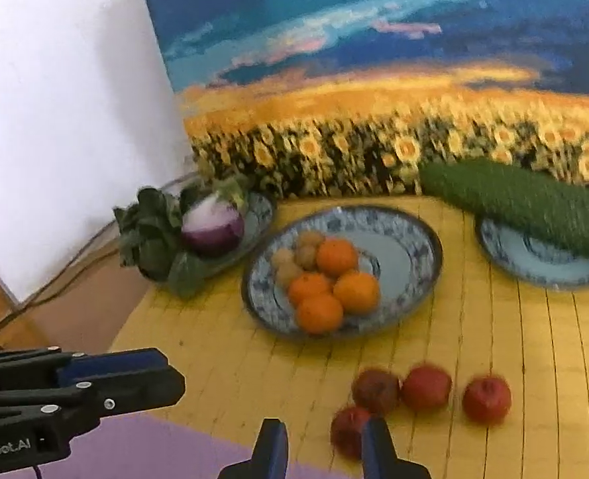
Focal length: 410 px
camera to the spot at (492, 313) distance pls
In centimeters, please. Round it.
28 centimeters

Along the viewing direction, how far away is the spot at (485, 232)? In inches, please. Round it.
13 inches

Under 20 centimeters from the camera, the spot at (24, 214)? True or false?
false

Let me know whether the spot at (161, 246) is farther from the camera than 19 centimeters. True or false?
true

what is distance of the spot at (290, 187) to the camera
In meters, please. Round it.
0.51 meters

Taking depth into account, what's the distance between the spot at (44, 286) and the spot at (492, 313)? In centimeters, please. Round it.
61 centimeters

